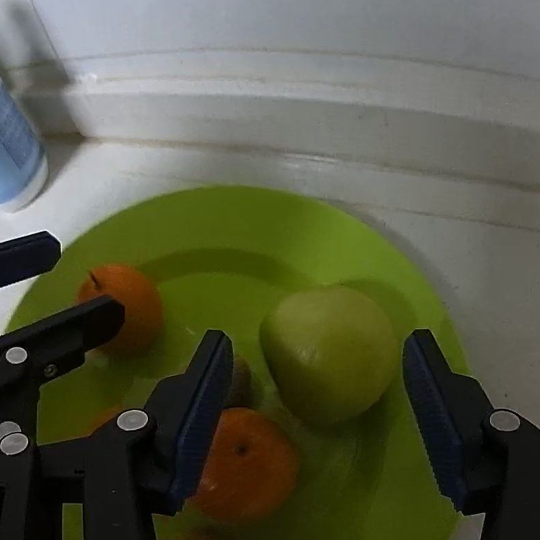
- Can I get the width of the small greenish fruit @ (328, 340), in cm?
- 4.5cm
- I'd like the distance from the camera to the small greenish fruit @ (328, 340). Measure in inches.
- 5.2in
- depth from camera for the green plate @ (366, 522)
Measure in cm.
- 12.4cm
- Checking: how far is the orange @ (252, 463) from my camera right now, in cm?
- 11.8cm
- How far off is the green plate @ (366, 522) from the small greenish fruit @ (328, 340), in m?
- 0.072m
